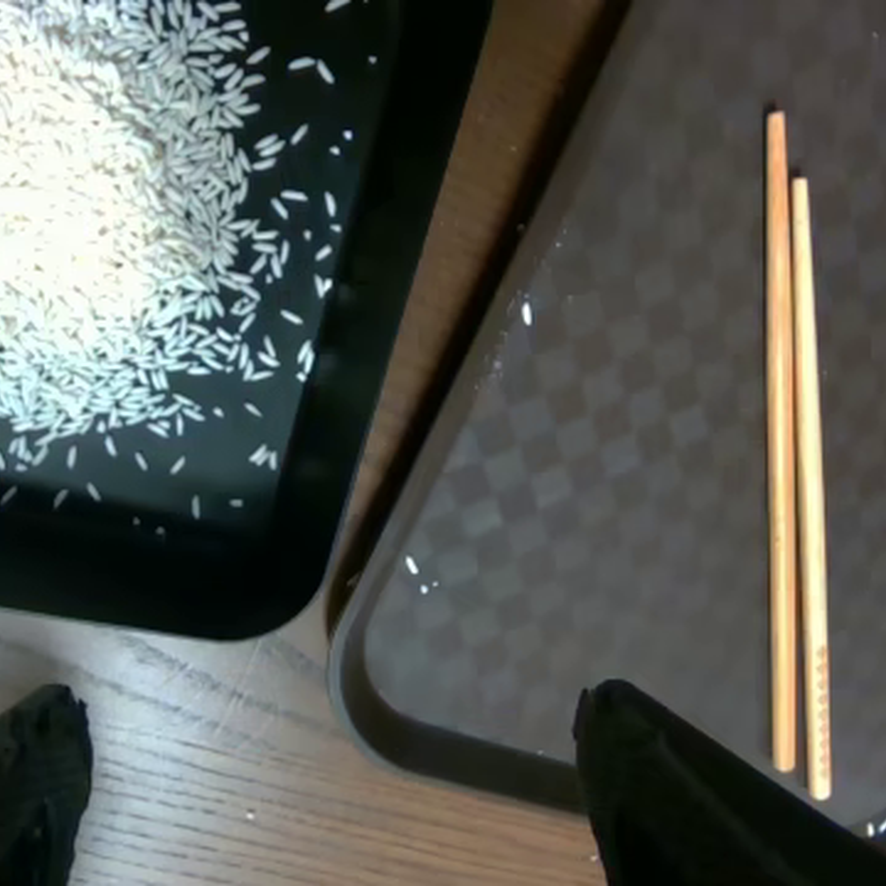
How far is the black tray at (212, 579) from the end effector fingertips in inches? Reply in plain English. My estimate: 5.6 inches.
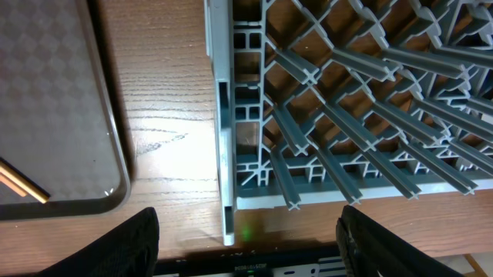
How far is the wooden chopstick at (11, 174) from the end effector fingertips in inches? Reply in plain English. My estimate: 11.7 inches.
